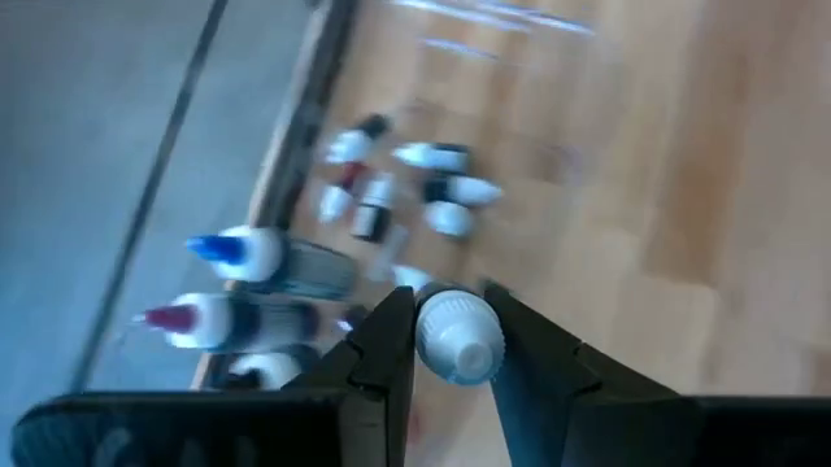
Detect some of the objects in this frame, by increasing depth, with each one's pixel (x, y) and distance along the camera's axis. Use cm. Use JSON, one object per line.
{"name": "bottle with blue cap", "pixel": [458, 336], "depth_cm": 7.7}
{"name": "bottle with red cap", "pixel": [209, 322], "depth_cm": 20.2}
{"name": "bottle with blue cap", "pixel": [265, 260], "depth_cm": 20.8}
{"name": "bottle with red cap", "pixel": [335, 199], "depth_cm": 30.9}

